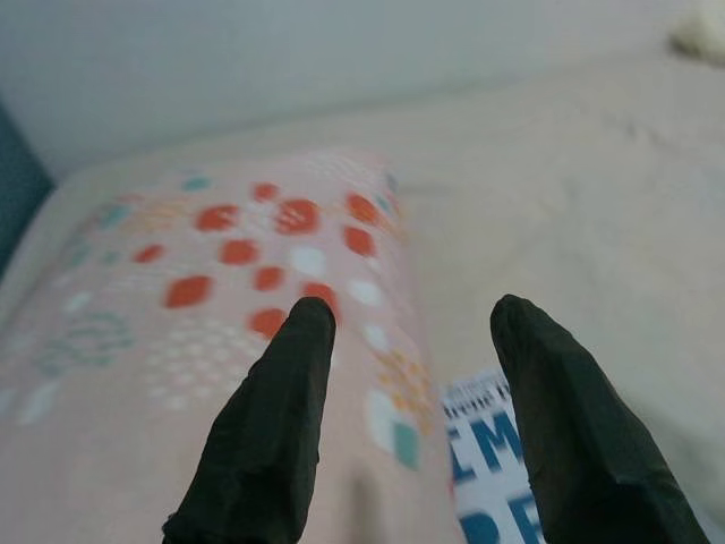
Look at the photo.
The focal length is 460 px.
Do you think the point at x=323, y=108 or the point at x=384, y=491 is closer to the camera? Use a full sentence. Of the point at x=323, y=108 and the point at x=384, y=491, nearest the camera position is the point at x=384, y=491.
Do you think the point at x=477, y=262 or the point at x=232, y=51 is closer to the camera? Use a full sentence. Of the point at x=477, y=262 and the point at x=232, y=51, nearest the camera position is the point at x=477, y=262.
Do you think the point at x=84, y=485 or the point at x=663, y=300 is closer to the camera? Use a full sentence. Of the point at x=84, y=485 and the point at x=663, y=300, nearest the camera position is the point at x=84, y=485.
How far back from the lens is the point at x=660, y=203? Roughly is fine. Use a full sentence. The camera sees the point at x=660, y=203 at a depth of 55 cm.
